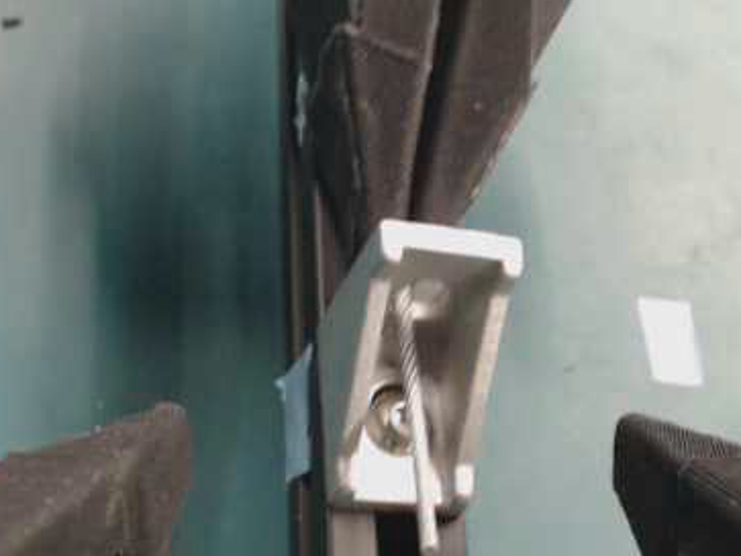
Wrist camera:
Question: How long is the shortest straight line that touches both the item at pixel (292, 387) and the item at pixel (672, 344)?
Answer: 77 millimeters.

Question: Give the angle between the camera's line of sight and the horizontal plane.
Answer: 54 deg.

